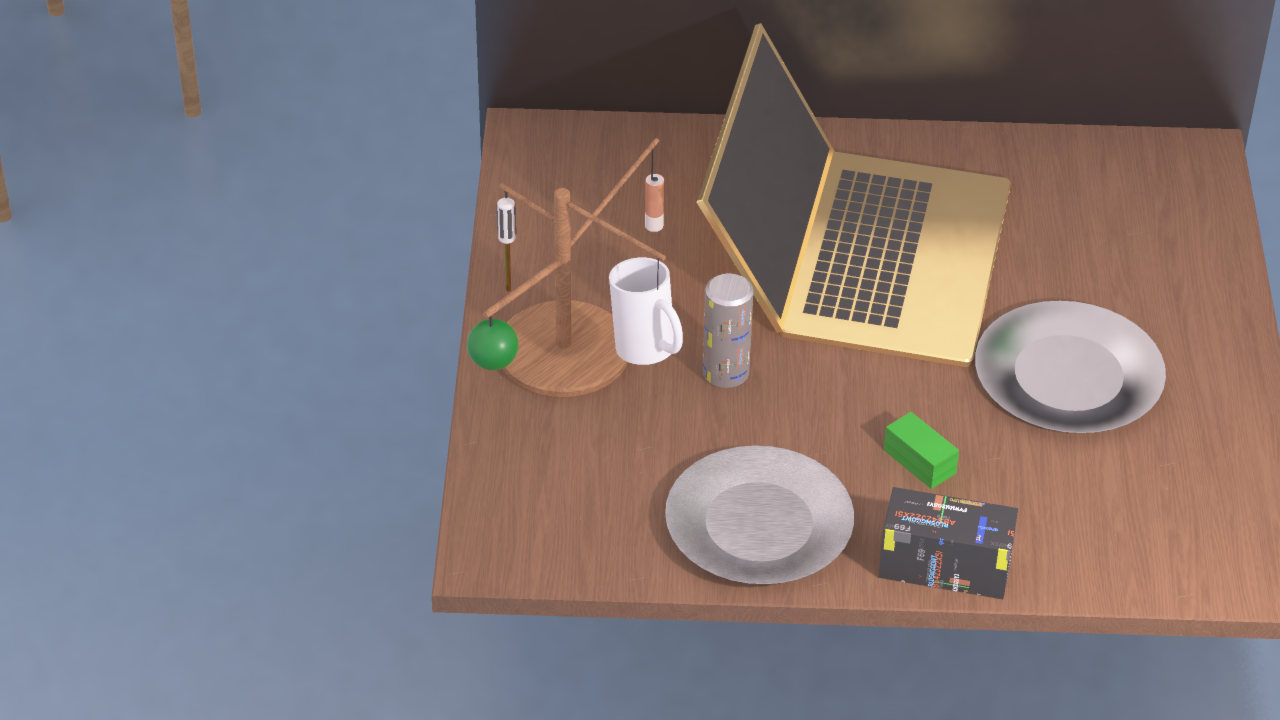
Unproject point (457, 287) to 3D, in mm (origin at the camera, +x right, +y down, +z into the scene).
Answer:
(-283, -112, 4432)

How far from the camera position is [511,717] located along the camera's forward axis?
150.50 inches

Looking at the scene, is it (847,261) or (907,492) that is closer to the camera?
(907,492)

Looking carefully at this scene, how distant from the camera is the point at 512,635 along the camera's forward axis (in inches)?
154.56

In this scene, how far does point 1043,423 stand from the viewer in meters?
3.18

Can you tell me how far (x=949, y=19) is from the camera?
3475 mm

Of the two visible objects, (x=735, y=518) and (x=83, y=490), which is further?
(x=83, y=490)

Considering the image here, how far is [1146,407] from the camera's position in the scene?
3200mm

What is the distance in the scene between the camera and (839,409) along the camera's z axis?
3214 mm

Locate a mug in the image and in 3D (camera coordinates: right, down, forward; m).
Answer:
(643, 312), at (0.004, -0.051, 3.096)

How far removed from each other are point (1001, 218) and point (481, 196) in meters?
0.63

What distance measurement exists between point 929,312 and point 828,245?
16.0cm

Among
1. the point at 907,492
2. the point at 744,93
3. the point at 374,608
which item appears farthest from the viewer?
the point at 374,608

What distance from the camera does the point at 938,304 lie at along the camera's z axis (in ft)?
10.90

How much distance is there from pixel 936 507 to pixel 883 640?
0.95 m

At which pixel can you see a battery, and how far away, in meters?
[654,203], 3.257 meters

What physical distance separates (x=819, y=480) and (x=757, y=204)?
36.6 cm

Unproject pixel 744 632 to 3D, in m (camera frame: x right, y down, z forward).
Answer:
(0.144, 0.375, 3.934)

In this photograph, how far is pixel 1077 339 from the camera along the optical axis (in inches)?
129.69
